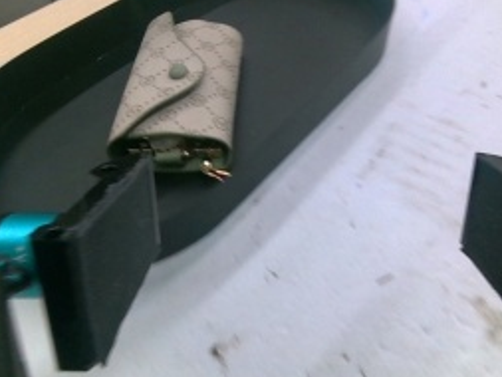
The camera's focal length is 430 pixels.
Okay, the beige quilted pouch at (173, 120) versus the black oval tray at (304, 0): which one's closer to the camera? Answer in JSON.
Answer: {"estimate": "beige quilted pouch"}
